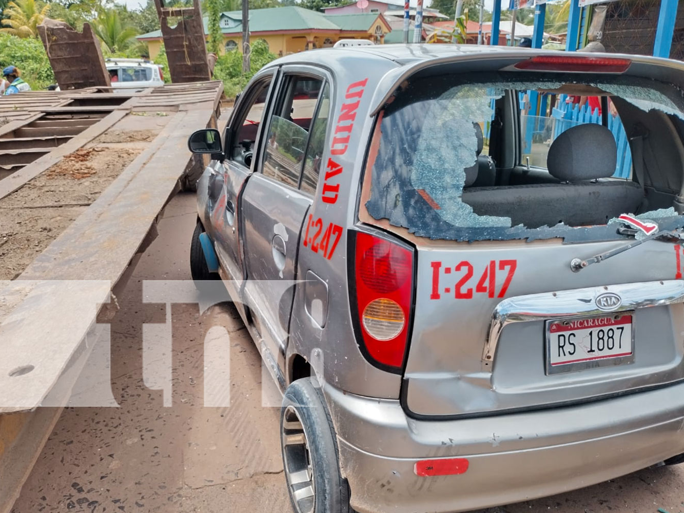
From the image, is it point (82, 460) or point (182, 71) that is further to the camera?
point (182, 71)

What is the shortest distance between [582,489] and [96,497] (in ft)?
7.30

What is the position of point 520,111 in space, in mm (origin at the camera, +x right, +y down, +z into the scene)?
(1094, -893, 3405)

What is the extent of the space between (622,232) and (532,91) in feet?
1.82

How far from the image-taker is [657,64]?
199cm

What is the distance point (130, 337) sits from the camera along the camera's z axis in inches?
154

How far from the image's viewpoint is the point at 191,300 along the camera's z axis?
4510 millimetres

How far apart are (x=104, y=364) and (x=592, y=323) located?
2966mm

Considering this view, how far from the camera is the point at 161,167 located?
4134 millimetres

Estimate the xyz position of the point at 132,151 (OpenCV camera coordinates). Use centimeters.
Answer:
(-189, -95, 489)

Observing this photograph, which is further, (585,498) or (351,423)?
(585,498)

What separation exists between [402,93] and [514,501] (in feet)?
4.57

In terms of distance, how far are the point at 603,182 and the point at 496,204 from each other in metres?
0.63

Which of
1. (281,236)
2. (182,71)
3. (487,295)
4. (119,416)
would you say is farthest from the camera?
(182,71)

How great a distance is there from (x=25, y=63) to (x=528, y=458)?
27250 mm

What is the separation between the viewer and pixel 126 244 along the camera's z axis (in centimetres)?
265

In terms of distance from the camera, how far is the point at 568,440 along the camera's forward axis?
1778 mm

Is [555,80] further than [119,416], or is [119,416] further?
[119,416]

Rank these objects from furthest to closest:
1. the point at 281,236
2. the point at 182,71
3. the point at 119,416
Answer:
the point at 182,71
the point at 119,416
the point at 281,236

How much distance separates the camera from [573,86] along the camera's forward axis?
2065 mm

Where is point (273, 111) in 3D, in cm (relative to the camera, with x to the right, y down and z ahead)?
(-35, -75, 281)

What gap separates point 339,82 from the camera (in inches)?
80.1

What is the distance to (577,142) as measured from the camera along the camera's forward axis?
2274mm
